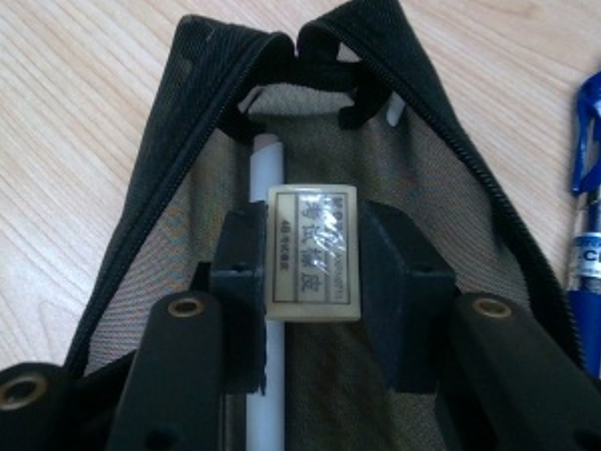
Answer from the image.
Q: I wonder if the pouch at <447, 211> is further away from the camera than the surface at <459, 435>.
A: Yes
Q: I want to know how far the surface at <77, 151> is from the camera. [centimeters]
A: 17.3 centimeters
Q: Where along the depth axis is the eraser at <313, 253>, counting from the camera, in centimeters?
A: 10.2 centimeters
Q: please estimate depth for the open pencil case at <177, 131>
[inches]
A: 3.9 inches
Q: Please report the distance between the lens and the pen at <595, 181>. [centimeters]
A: 15.9 centimeters
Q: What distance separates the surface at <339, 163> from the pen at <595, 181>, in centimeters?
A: 8.9 centimeters
